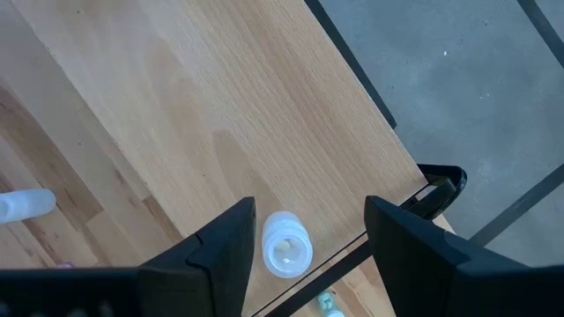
The white bottle at (24,203) has a depth from the camera of 31.4 centimeters.
In the left-right direction, the white bottle at (24,203) is displaced from the claw by 30.4 centimeters to the left.
